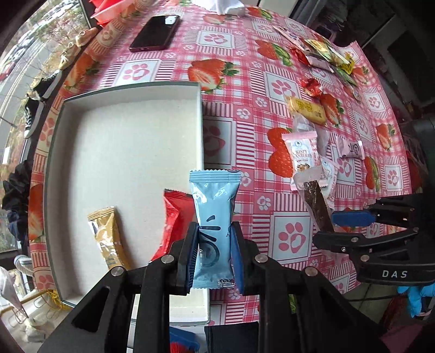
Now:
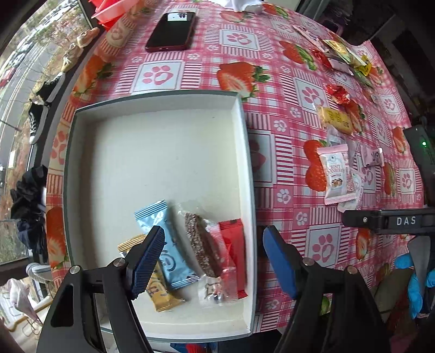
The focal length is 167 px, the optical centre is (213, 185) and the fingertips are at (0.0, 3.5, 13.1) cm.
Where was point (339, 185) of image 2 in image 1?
[306, 170]
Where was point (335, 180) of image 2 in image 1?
[301, 165]
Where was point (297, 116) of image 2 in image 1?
[263, 105]
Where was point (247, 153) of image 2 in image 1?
[201, 136]
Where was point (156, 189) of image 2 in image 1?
[125, 170]
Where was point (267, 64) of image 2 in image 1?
[238, 60]
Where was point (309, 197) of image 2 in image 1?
[272, 182]
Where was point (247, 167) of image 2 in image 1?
[200, 149]
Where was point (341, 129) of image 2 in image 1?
[312, 119]
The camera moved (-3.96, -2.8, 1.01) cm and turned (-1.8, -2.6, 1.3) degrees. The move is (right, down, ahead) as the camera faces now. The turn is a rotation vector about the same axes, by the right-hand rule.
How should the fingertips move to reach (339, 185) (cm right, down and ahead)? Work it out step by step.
Match in image 1: (306, 170)
Lens distortion: too large to triangulate
Depth ≈ 17.9 cm
Right of the camera ≈ 17.1 cm
Down from the camera ≈ 0.0 cm
From the fingertips = (right, down, depth) - fingertips = (17.1, 0.0, 17.9) - (0.0, 3.5, 13.1) = (17.1, -3.5, 4.8) cm
Would closing now pinch that exact spot? no
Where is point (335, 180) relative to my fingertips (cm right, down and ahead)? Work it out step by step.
Match in image 1: (301, 165)
Lens distortion: too large to triangulate
Depth ≈ 17.9 cm
Right of the camera ≈ 16.2 cm
Down from the camera ≈ -0.6 cm
From the fingertips = (right, down, depth) - fingertips = (16.2, -0.6, 17.9) - (0.0, 3.5, 13.1) = (16.2, -4.1, 4.8) cm
Would closing now pinch that exact spot? no
